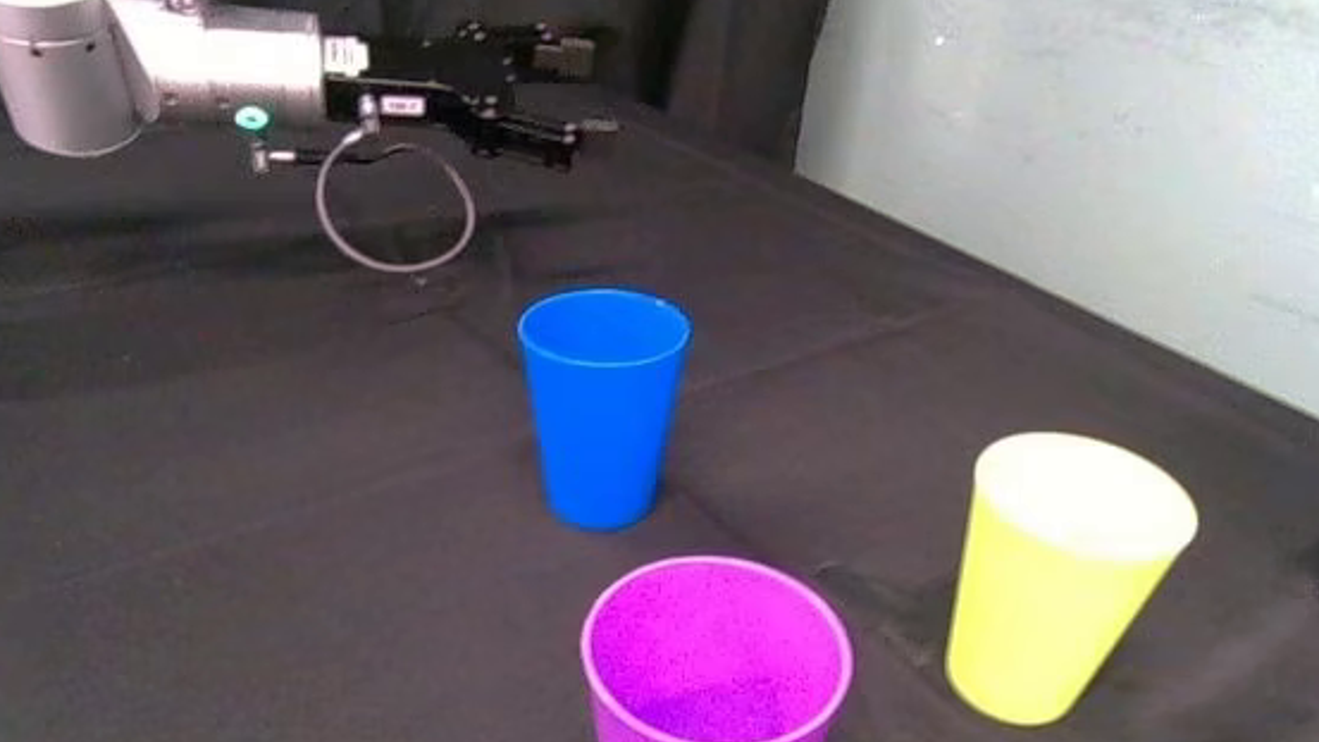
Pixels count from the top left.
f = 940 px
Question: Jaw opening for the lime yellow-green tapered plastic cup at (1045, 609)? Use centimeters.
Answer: 5.6

